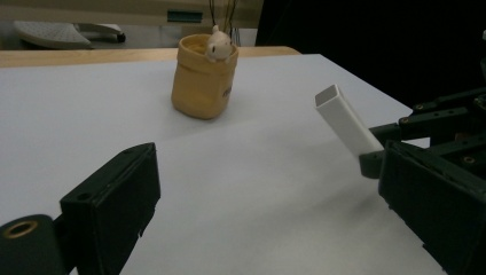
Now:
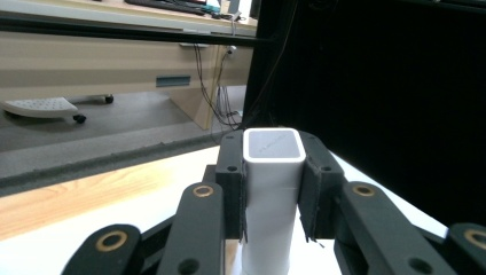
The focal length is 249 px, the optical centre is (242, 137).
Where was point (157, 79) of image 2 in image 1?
[168, 13]
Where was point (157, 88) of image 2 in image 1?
[168, 23]
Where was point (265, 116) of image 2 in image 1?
hidden
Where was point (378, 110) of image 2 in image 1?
[392, 52]
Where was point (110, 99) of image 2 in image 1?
[122, 37]
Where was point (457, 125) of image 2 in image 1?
[473, 64]
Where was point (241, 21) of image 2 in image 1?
out of view
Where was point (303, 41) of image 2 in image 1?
out of view
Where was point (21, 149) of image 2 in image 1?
hidden
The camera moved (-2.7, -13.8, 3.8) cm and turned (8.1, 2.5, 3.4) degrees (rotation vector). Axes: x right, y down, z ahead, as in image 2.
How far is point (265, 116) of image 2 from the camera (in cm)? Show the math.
In image 1: hidden, so can't triangulate
Depth by eye ≈ 155.2 cm
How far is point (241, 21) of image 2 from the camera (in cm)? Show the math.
In image 1: out of view, so can't triangulate
Depth by eye ≈ 154.9 cm
